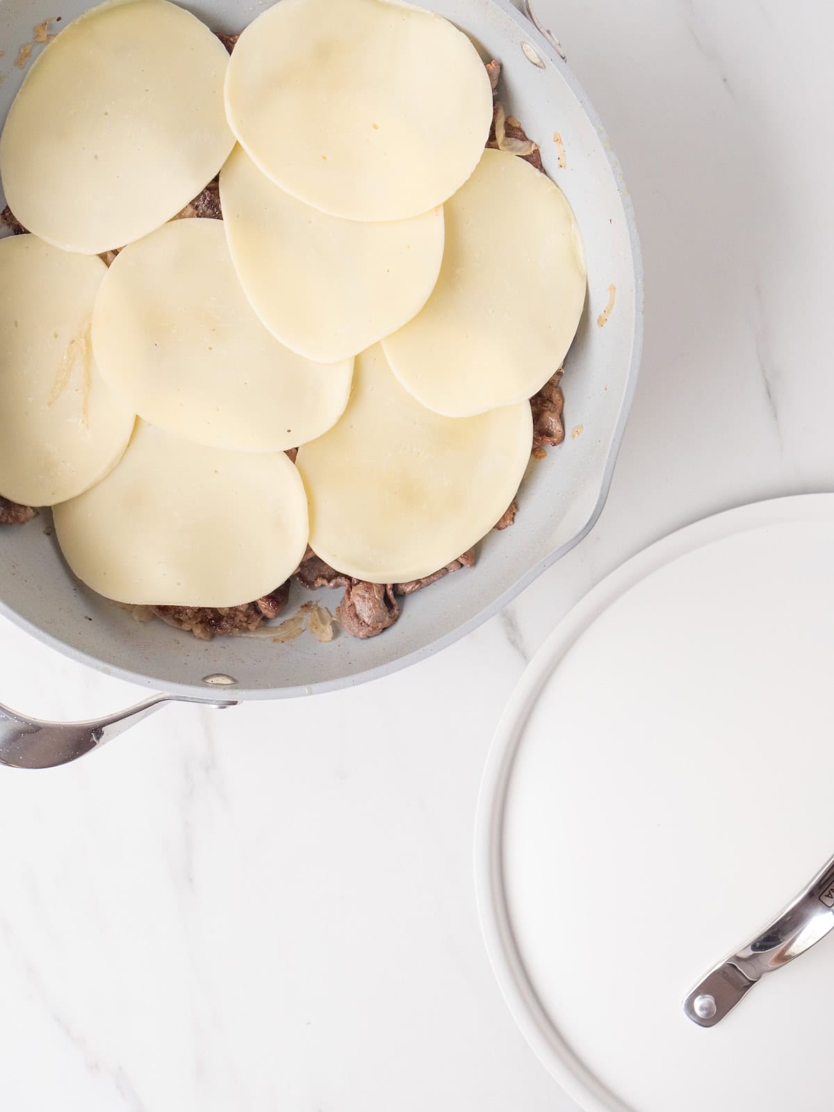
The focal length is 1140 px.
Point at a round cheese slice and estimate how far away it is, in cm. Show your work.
Location: (496, 295)
Opposite edges: (454, 415), (538, 172)
Size in pixels = sqrt((538 - 454)^2 + (415 - 172)^2) = 257 px
Physical size ≈ 9.7 cm
Distance from the camera = focal length * physical size / size in pixels = 1140 * 9.7 / 257 = 43.0 cm
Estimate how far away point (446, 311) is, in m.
0.428
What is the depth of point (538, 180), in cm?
43.5
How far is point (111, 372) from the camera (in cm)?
42.3
